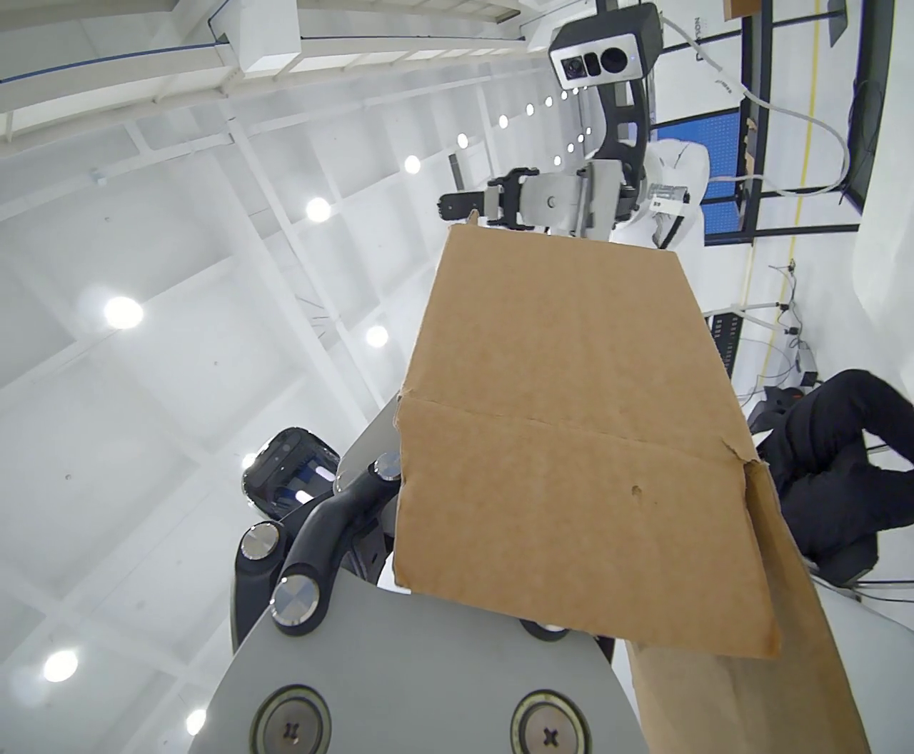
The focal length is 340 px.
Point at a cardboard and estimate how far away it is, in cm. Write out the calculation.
Position in the image: (575, 438)
Opposite edges: (397, 413), (757, 461)
Size in the image = √((757 - 397)² + (461 - 413)²) = 363 px
Actual size ≈ 7.5 cm
Distance from the camera = focal length · actual size / size in the image = 340 · 7.5 / 363 = 7.0 cm
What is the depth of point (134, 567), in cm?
297.9
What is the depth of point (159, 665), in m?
3.15
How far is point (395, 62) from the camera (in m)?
4.22
